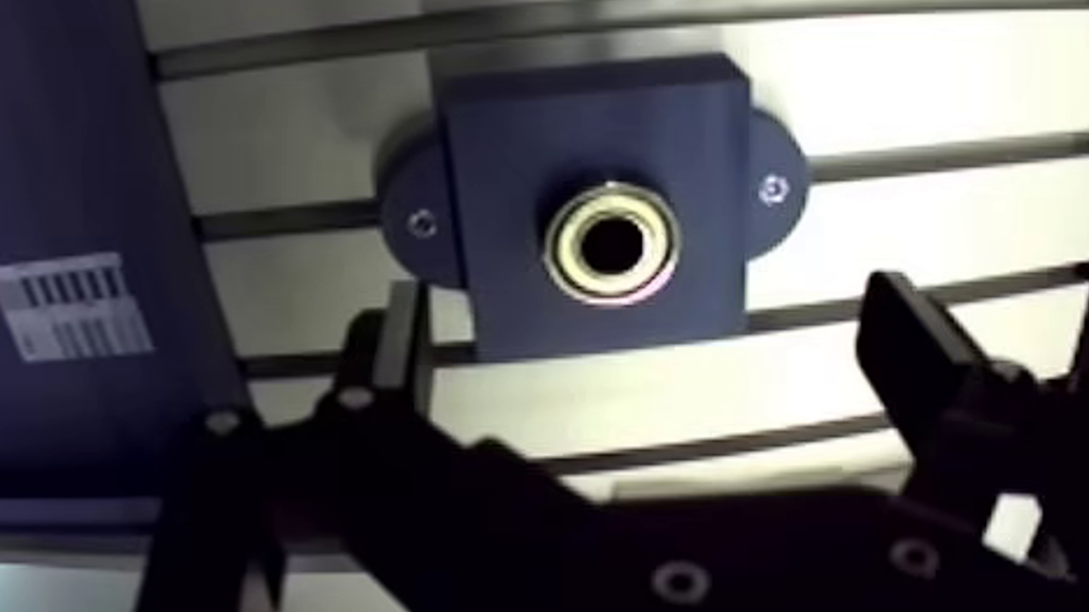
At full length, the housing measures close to 0.118 m.
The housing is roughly 0.076 m across.
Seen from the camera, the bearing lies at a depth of 0.225 m.
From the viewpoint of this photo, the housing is 0.220 m away.
